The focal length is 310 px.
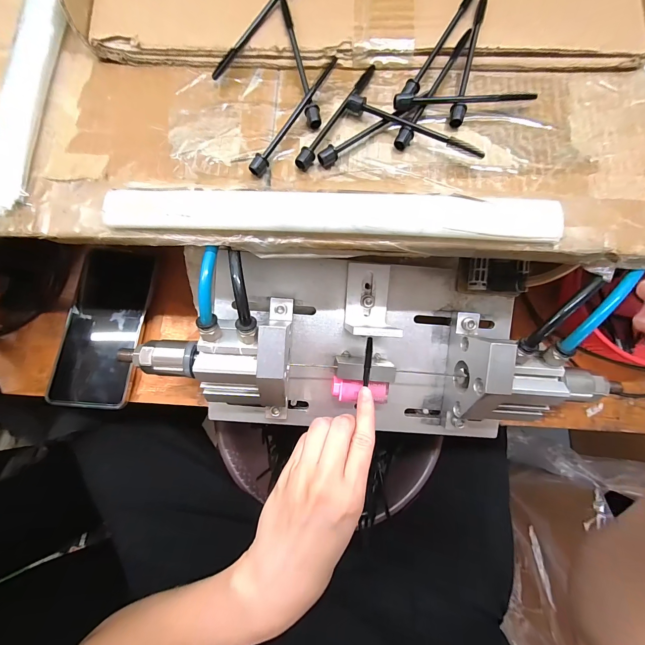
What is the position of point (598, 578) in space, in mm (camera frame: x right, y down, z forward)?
(189, 175, 209)

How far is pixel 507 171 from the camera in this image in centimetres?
21.2

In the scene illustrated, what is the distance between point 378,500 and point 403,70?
0.501m

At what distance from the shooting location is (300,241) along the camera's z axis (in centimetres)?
20.3

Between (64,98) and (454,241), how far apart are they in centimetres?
30.4

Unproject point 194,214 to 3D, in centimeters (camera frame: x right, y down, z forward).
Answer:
(-8.2, -7.0, 19.7)

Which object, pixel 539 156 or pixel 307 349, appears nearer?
pixel 539 156

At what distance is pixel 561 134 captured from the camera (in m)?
0.219

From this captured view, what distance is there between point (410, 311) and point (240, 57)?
24.3 centimetres

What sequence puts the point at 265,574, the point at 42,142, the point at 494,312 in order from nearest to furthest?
1. the point at 265,574
2. the point at 42,142
3. the point at 494,312

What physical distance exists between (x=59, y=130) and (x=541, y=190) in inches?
13.67

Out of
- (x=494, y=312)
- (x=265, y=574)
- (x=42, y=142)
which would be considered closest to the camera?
(x=265, y=574)

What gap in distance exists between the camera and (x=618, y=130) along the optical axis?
0.220 meters

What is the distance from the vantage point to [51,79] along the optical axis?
0.752 feet

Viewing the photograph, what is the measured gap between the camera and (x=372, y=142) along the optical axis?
0.728 feet

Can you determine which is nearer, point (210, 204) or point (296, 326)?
point (210, 204)

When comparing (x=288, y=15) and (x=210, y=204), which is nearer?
(x=210, y=204)

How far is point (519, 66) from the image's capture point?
229mm

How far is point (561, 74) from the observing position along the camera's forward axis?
0.747 ft

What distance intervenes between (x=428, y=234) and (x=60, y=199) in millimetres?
252

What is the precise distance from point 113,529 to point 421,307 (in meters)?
0.434

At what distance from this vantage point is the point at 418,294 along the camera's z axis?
11.23 inches

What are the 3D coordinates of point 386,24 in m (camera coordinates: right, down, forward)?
(0.047, -0.221, 0.227)
